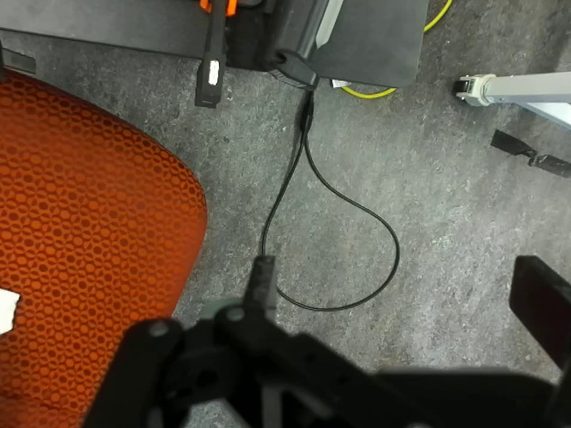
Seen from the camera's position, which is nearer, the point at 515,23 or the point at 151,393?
the point at 151,393

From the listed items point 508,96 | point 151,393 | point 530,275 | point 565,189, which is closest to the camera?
point 151,393

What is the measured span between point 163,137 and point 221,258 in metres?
0.358

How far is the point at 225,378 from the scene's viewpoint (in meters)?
0.116

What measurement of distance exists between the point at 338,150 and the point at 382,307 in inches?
20.57

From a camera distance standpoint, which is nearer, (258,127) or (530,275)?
(530,275)

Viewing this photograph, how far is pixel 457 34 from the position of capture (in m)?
1.223

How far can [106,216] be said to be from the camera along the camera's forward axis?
67.5 cm

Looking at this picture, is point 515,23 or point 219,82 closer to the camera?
point 219,82

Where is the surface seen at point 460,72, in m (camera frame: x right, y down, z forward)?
(0.510, -0.414, 1.253)

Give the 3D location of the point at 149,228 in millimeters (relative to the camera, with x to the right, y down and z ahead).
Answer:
(-210, 22, 689)

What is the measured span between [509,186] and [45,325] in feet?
4.301

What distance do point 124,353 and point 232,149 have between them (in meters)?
1.096

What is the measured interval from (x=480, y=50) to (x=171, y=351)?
138.7cm

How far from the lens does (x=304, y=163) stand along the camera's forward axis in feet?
3.997

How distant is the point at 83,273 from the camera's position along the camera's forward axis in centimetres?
68.0

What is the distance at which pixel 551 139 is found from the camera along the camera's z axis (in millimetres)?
1372

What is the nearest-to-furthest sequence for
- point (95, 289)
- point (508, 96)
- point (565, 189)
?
1. point (95, 289)
2. point (508, 96)
3. point (565, 189)

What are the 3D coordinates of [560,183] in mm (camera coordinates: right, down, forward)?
(917, -103, 1416)

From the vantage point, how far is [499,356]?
1516 mm

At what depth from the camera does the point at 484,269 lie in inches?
56.08

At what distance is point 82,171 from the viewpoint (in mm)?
664

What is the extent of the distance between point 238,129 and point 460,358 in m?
1.075
